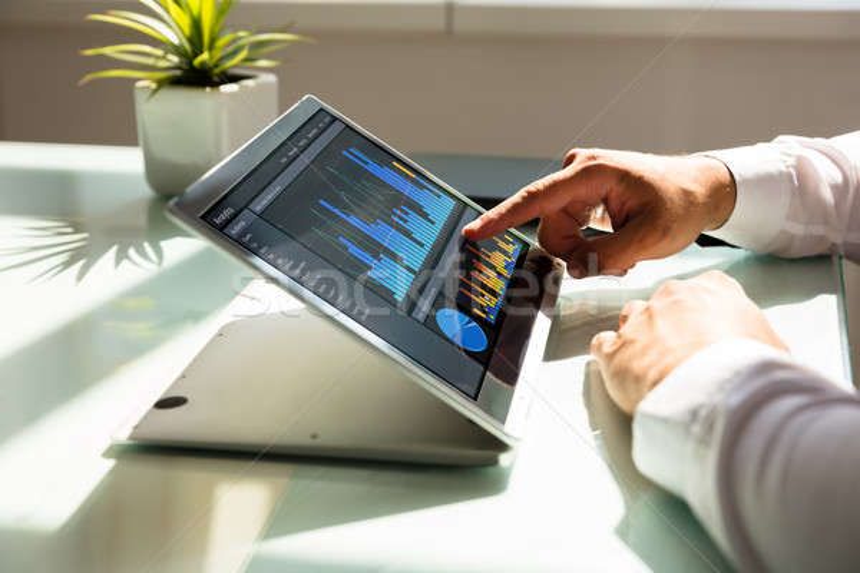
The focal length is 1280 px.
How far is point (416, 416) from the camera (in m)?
0.66
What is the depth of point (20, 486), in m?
0.61
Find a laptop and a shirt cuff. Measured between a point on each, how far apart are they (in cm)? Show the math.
Laptop: at (361, 307), depth ≈ 64.3 cm
Shirt cuff: at (693, 421), depth ≈ 59.1 cm
Difference across the image ≈ 16.5 cm
Depth difference = 64.3 - 59.1 = 5.2 cm
Straight-line distance = sqrt(difference across the image^2 + depth difference^2) = sqrt(16.5^2 + 5.2^2) = 17.3 cm
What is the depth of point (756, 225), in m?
0.87
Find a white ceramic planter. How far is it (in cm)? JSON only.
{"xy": [198, 126], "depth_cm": 101.5}
